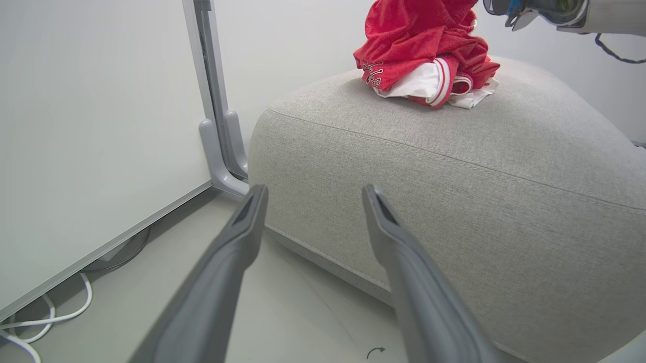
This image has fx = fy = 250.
* **pixel column 300, row 72 distance to camera:** 34.4 in.
* **range to the clothing at column 424, row 45:** 12.3 in.
* **pixel column 68, row 28 camera depth:** 13.3 in.
